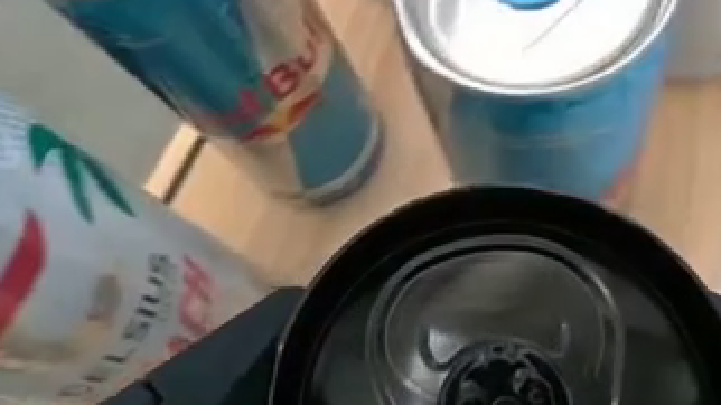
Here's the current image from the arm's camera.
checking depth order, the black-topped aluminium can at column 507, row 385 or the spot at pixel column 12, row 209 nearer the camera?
the black-topped aluminium can at column 507, row 385
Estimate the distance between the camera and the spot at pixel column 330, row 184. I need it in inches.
9.9 inches
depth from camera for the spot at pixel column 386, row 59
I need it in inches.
10.9 inches
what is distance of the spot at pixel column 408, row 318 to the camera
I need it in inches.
3.4 inches
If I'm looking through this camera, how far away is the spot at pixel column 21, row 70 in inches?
61.8 inches
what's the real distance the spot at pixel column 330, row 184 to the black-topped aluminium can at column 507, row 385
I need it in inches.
6.9 inches
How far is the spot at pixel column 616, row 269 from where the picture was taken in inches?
3.3 inches
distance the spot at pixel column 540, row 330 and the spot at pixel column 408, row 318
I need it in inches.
0.6 inches
